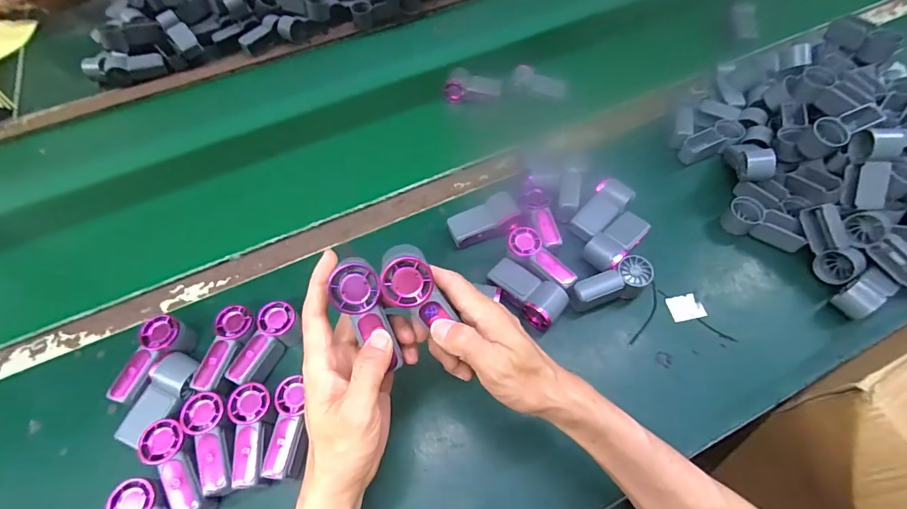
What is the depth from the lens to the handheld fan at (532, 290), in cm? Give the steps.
Edges: (500, 260), (558, 318)
True size parallel to the image plane: about 9.6 cm
Size in pixels = sqrt((558 - 500)^2 + (318 - 260)^2) = 82 px
Focal length: about 430 px
Distance = focal length * true size / size in pixels = 430 * 9.6 / 82 = 50.3 cm
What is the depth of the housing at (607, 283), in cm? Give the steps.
Edges: (572, 307), (652, 265)
True size parallel to the image plane: about 10.4 cm
Size in pixels = sqrt((652 - 572)^2 + (307 - 265)^2) = 90 px
Distance = focal length * true size / size in pixels = 430 * 10.4 / 90 = 49.7 cm
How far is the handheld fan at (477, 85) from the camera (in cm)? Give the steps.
Edges: (446, 80), (499, 96)
True size parallel to the image plane: about 9.1 cm
Size in pixels = sqrt((499 - 446)^2 + (96 - 80)^2) = 55 px
Distance = focal length * true size / size in pixels = 430 * 9.1 / 55 = 71.1 cm
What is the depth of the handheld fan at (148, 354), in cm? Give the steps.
Edges: (106, 397), (187, 326)
True size parallel to the image plane: about 11.6 cm
Size in pixels = sqrt((187 - 106)^2 + (397 - 326)^2) = 108 px
Distance = focal length * true size / size in pixels = 430 * 11.6 / 108 = 46.2 cm
